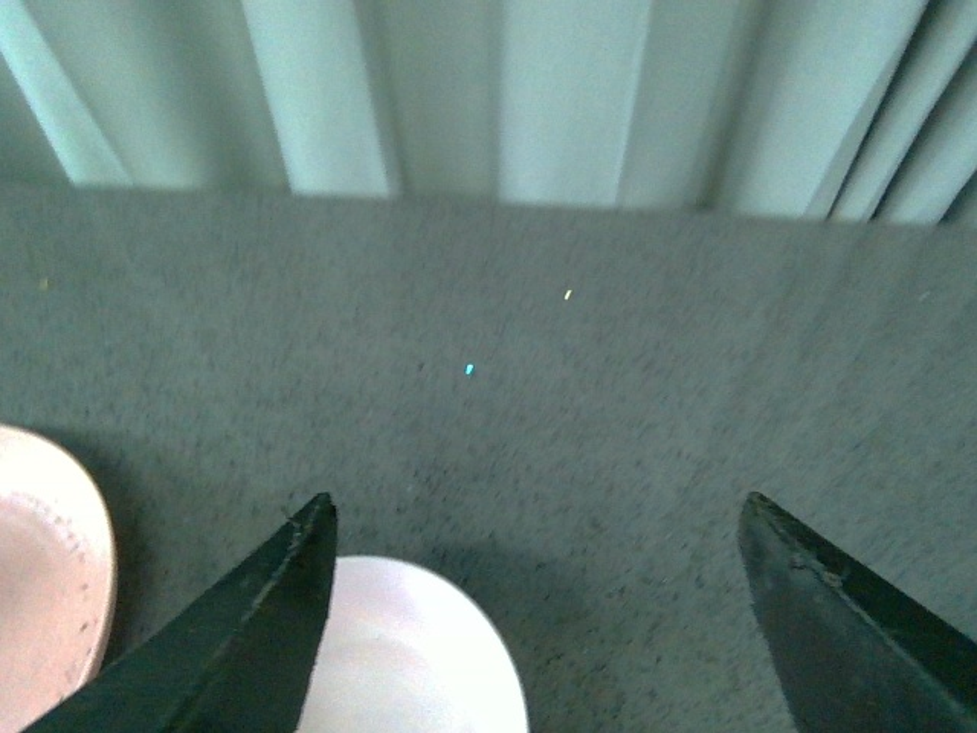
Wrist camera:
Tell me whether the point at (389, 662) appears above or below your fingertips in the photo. Below.
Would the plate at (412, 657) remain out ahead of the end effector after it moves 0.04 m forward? Yes.
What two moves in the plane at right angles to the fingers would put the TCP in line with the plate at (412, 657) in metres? 0.039 m left / 0.155 m down.
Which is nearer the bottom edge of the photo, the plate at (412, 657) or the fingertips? The plate at (412, 657).
